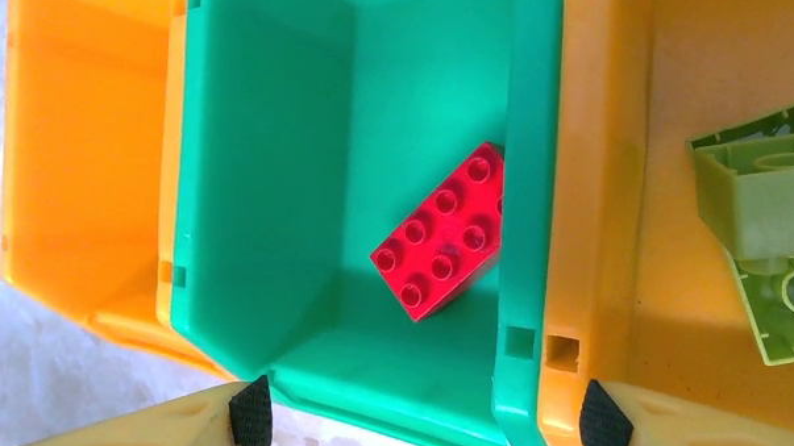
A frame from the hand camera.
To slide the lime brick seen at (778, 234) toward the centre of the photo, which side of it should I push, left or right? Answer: right
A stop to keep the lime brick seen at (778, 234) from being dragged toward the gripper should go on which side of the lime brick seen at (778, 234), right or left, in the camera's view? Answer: left
